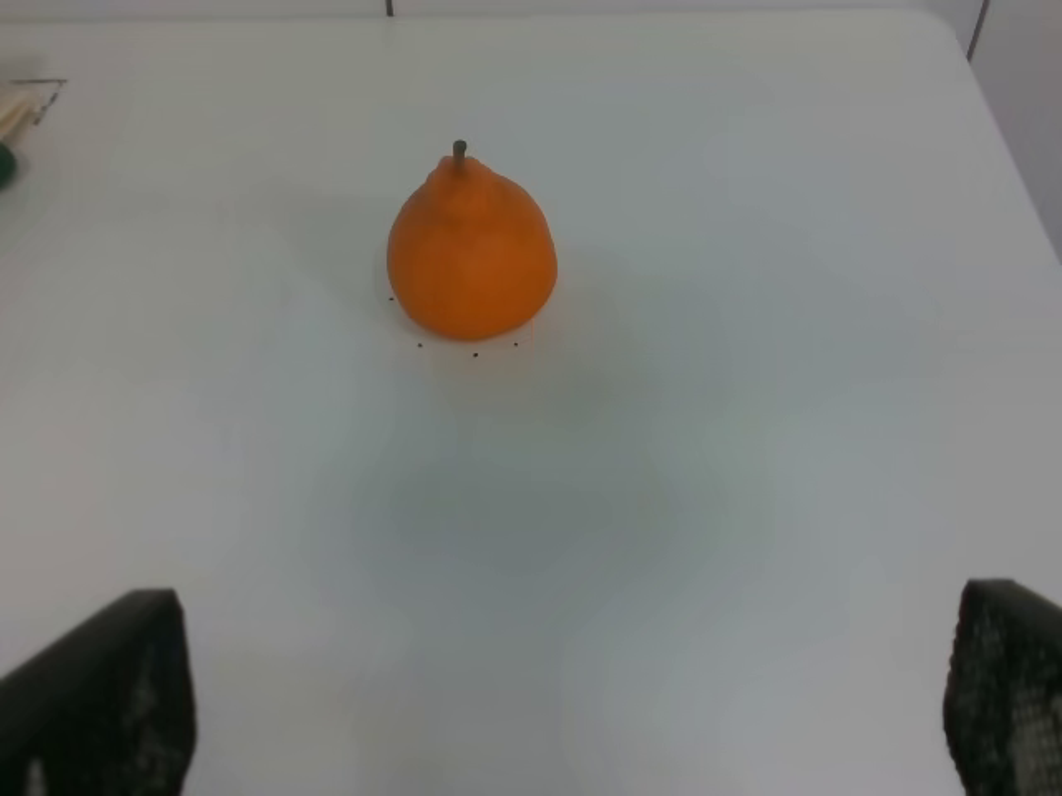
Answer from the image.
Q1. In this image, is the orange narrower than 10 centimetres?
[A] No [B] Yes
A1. [B]

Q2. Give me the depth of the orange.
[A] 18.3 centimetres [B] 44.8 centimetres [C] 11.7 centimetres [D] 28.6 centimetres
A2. [B]

